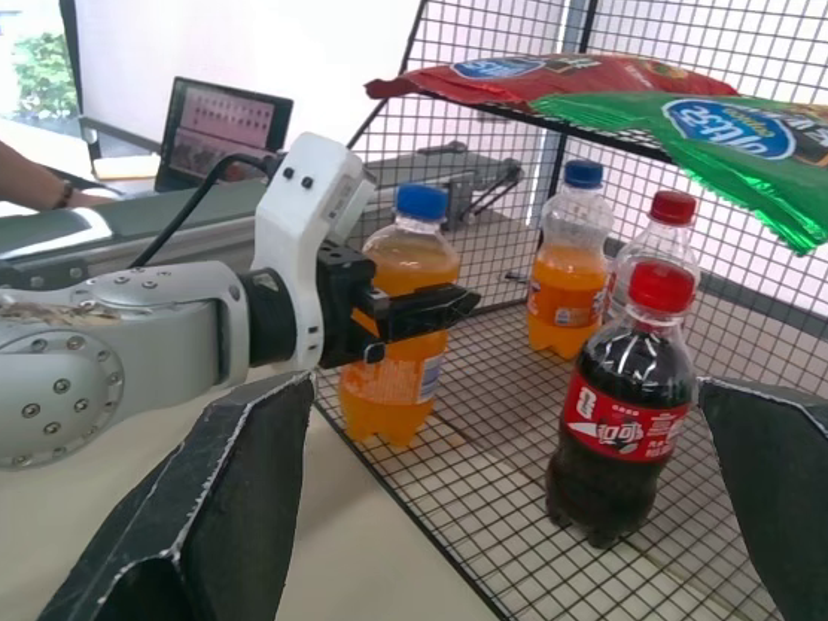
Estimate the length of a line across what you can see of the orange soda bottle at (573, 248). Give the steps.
Actual size ≈ 15.1 cm
Edge pixels: (557, 353), (587, 161)
Size in pixels = √((587 − 557)² + (353 − 161)²) = 194 px
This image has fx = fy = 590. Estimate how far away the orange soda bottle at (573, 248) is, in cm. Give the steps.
Depth = focal length × actual size ÷ size in pixels = 590 × 15.1 ÷ 194 = 45.9 cm
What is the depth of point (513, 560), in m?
0.308
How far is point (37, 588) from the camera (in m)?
0.260
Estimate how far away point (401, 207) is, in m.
0.330
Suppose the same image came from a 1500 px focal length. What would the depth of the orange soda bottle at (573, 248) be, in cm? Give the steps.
Depth = focal length × actual size ÷ size in pixels = 1500 × 15.1 ÷ 194 = 116.8 cm
